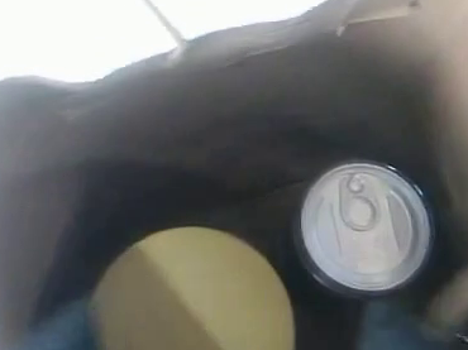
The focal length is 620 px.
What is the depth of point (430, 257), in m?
0.321
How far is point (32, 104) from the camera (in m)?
0.204
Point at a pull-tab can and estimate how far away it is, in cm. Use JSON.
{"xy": [367, 226], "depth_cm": 32.6}
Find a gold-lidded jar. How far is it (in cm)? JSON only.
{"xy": [191, 332], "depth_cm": 27.4}
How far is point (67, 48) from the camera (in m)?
0.495
